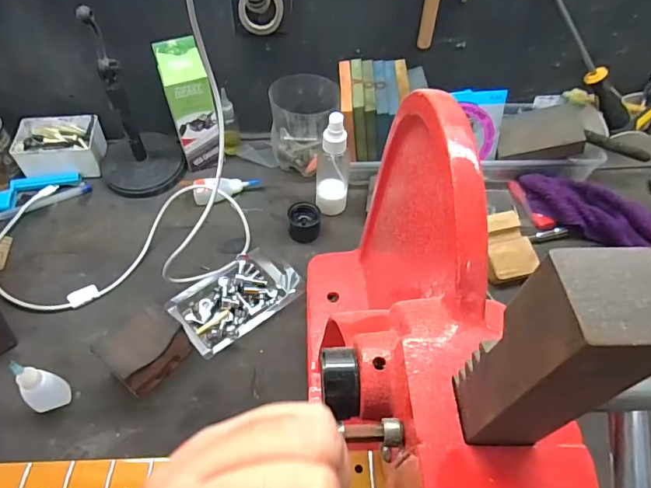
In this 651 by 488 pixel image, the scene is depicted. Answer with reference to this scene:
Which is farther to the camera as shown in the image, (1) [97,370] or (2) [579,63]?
(2) [579,63]

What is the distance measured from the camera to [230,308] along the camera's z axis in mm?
482

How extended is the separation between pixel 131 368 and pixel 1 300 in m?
0.219

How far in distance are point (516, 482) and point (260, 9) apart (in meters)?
0.480

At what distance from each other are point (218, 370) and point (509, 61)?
0.547 m

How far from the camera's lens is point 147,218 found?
0.555m

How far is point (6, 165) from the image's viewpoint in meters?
0.574

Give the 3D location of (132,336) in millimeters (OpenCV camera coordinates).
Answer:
(-183, 88, 408)

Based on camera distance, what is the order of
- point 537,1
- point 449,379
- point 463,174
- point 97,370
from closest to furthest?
point 449,379 → point 463,174 → point 97,370 → point 537,1

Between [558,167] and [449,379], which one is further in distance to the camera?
[558,167]

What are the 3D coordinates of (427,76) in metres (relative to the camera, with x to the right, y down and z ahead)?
(0.135, -0.225, 0.612)

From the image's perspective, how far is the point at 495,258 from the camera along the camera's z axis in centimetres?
52.1

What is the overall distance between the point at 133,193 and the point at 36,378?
28.0 centimetres

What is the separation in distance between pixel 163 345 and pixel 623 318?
38.9 cm

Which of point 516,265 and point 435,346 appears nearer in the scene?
point 435,346

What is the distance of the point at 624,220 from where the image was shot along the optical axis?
550 mm

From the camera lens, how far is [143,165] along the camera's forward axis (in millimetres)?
602

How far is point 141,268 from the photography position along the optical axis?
1.715 feet

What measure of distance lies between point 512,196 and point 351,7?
12.56 inches

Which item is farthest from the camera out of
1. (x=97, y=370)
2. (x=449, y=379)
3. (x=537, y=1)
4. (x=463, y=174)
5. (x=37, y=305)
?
(x=537, y=1)

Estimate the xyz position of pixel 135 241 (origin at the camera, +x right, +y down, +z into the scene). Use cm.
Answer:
(-23.4, -0.3, 53.4)

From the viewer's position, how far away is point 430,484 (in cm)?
15.4

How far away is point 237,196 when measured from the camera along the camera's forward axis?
59.3 cm
